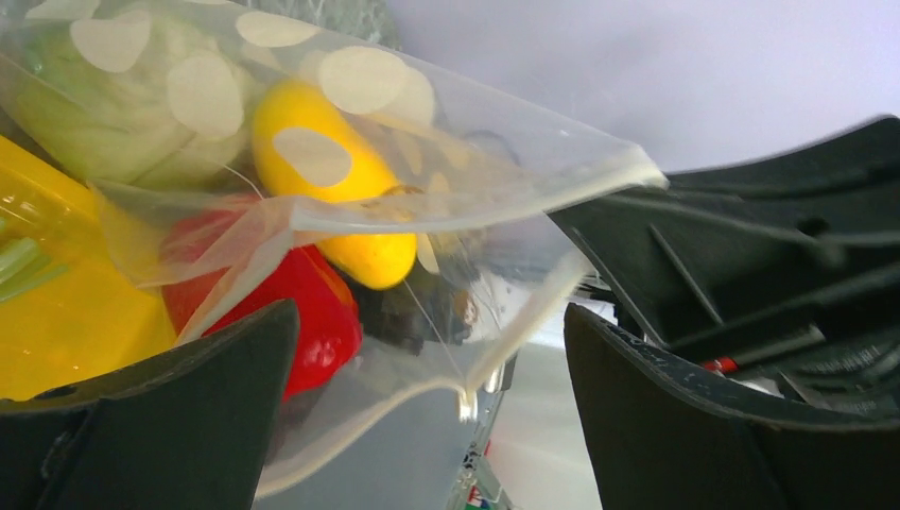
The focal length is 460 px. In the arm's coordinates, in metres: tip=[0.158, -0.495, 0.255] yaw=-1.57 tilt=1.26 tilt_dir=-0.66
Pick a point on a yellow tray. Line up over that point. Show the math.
Yellow tray: pixel (85, 324)
Spot straight below the gripper: (74, 278)
Gap right in the picture ≈ 0.006 m
Gap up in the picture ≈ -0.028 m
Picture right, in the arm's axes = (cos(yaw), sin(yaw)) = (cos(-1.57), sin(-1.57)) = (0.001, -1.000)
Picture up, in the arm's axes = (-sin(yaw), cos(yaw)) = (1.000, 0.001)
Move = gap right × picture right + gap up × picture up = 0.006 × (0.001, -1.000) + (-0.028) × (1.000, 0.001) = (-0.028, -0.006) m
Goal = tip + move = (0.158, -0.495) + (-0.028, -0.006) = (0.130, -0.501) m
Distance to move = √((-0.028)² + (-0.006)²) = 0.029 m
Already lined up (within 0.02 m)? 0.029 ≥ 0.02, so no
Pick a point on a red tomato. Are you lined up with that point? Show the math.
Red tomato: pixel (305, 281)
Spot straight below the gripper: (74, 278)
Gap right in the picture ≈ 0.011 m
Gap up in the picture ≈ 0.006 m
Picture right, in the arm's axes = (cos(yaw), sin(yaw)) = (cos(-1.57), sin(-1.57)) = (0.001, -1.000)
Picture up, in the arm's axes = (-sin(yaw), cos(yaw)) = (1.000, 0.001)
Move = gap right × picture right + gap up × picture up = 0.011 × (0.001, -1.000) + 0.006 × (1.000, 0.001) = (0.006, -0.011) m
Goal = tip + move = (0.158, -0.495) + (0.006, -0.011) = (0.164, -0.506) m
Distance to move = √(0.006² + (-0.011)²) = 0.013 m
Lined up (within 0.02 m)? 0.013 < 0.02, so yes
